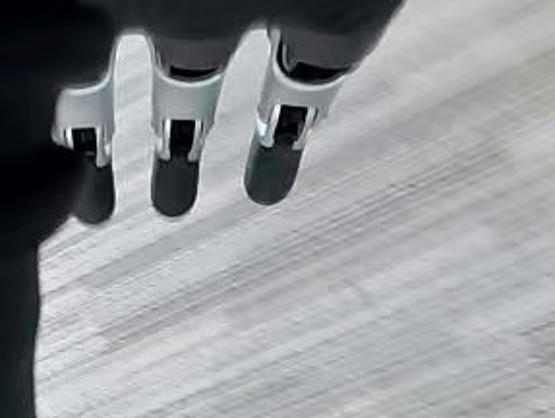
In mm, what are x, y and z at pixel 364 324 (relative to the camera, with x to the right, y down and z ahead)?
(72, 100, 532)

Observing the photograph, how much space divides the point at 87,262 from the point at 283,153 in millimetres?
437

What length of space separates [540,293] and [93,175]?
46.6 centimetres

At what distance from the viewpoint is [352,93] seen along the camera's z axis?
61.0 centimetres

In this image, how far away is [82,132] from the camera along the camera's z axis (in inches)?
5.62

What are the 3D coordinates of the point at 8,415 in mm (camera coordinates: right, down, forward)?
(-29, 23, 58)

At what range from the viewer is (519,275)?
54.2cm

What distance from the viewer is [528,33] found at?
24.38 inches

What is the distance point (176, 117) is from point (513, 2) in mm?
551

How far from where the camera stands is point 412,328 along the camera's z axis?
0.530 m

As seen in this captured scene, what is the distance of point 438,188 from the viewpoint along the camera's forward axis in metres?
0.571

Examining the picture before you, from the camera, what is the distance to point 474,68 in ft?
2.001

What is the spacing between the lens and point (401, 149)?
586 millimetres

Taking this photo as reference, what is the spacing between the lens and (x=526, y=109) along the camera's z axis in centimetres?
59.3

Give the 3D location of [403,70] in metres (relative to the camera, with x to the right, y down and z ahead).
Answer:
(0.113, -0.129, 0.615)

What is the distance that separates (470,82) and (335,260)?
0.206m

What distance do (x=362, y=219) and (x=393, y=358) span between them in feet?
0.411
